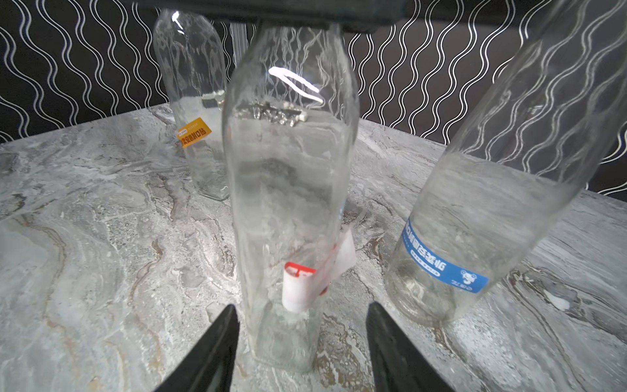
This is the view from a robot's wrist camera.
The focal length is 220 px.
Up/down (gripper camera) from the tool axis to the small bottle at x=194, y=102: Up.
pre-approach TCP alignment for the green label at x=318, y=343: No green label in this image.
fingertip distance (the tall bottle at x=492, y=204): 13cm.
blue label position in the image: x=441, y=261
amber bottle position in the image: No amber bottle in view.
